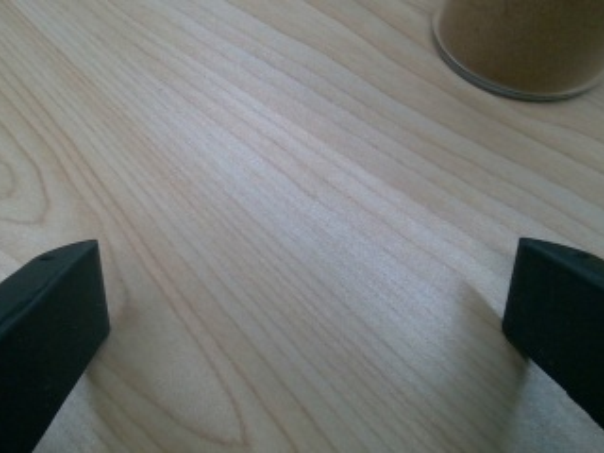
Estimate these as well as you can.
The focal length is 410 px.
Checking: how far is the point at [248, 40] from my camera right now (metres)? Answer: Around 0.149 metres.
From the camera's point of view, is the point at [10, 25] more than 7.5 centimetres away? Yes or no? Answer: Yes.
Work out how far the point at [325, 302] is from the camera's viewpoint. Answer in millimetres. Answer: Around 106 millimetres.
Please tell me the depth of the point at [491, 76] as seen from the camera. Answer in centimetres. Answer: That's 14.3 centimetres.
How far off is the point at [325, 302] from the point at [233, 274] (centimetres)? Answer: About 2.5 centimetres, straight-line.
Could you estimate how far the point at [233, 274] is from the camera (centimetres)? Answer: It's about 10.7 centimetres away.
